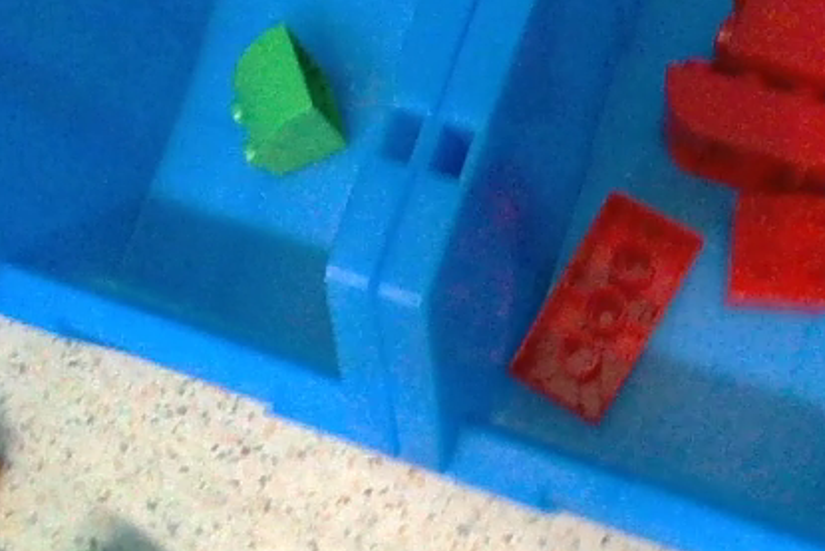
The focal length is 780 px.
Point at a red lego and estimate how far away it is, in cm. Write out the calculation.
Pixel: (617, 287)
Edge pixels: (552, 398), (658, 213)
Span in the image = √((658 − 552)² + (398 − 213)²) = 213 px
Physical span ≈ 6.4 cm
Depth = focal length × physical span ÷ span in the image = 780 × 6.4 ÷ 213 = 23.4 cm
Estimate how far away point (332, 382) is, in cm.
21.0
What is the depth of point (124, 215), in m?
0.28
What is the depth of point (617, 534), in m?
0.25
